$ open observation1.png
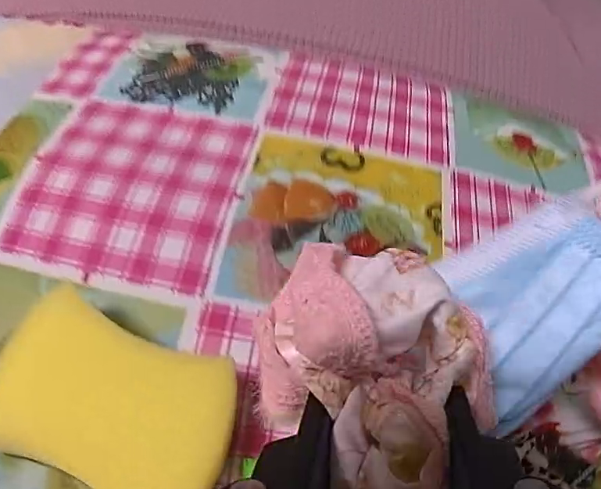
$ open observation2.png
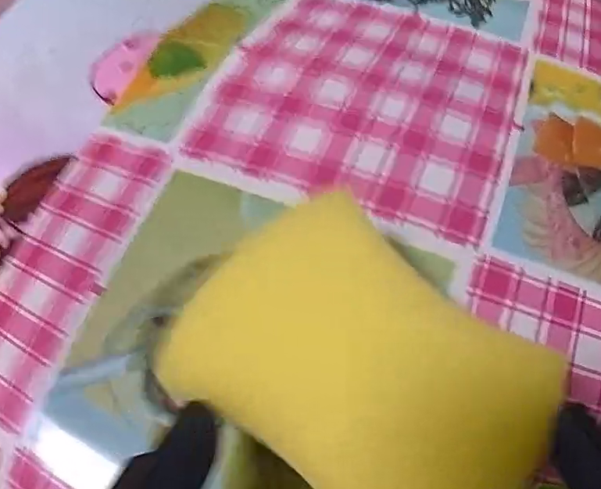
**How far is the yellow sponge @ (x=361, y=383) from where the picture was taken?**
Approximately 10.8 centimetres.

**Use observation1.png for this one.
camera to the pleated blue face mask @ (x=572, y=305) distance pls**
Approximately 13.1 centimetres.

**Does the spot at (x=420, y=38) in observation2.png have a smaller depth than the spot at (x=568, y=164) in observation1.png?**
Yes.

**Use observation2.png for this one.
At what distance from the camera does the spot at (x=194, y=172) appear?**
Approximately 18.6 centimetres.

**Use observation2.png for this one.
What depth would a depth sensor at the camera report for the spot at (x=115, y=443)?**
Approximately 13.8 centimetres.

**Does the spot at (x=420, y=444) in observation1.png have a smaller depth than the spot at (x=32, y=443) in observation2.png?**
Yes.

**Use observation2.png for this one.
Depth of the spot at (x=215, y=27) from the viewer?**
Approximately 23.1 centimetres.

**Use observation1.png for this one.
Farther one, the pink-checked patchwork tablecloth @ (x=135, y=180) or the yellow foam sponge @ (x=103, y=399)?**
The pink-checked patchwork tablecloth.

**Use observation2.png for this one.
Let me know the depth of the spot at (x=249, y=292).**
Approximately 12.3 centimetres.

